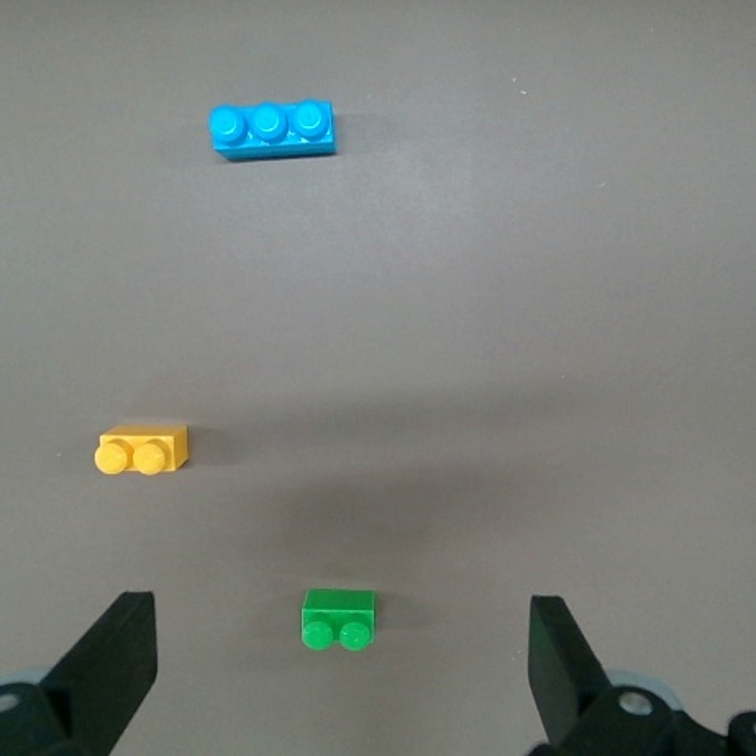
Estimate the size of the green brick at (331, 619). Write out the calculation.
Actual size ≈ 6.3 cm
Endpoints: (302, 619), (374, 619)
Size in pixels = 374 - 302 = 72 px
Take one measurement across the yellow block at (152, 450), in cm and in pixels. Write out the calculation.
Actual size ≈ 7.2 cm
Endpoints: (97, 450), (187, 450)
Size in pixels = 187 - 97 = 90 px
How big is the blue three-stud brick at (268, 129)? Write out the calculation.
Actual size ≈ 9.4 cm
Endpoints: (212, 134), (333, 125)
Size in pixels = √((333 - 212)² + (134 - 125)²) = 121 px
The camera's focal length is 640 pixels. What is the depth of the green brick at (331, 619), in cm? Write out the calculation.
Depth = focal length · actual size / size in pixels = 640 · 6.3 / 72 = 56.0 cm
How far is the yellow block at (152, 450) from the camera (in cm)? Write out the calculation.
Depth = focal length · actual size / size in pixels = 640 · 7.2 / 90 = 51.2 cm
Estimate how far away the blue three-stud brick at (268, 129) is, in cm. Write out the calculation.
Depth = focal length · actual size / size in pixels = 640 · 9.4 / 121 = 49.7 cm
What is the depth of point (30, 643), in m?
0.600
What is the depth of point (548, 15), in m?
0.519
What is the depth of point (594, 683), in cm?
11.3
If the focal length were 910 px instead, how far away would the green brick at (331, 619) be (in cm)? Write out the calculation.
Depth = focal length · actual size / size in pixels = 910 · 6.3 / 72 = 79.6 cm
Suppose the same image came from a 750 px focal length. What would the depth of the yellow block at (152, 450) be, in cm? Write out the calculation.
Depth = focal length · actual size / size in pixels = 750 · 7.2 / 90 = 60.0 cm
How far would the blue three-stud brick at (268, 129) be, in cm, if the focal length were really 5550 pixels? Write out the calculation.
Depth = focal length · actual size / size in pixels = 5550 · 9.4 / 121 = 431.2 cm
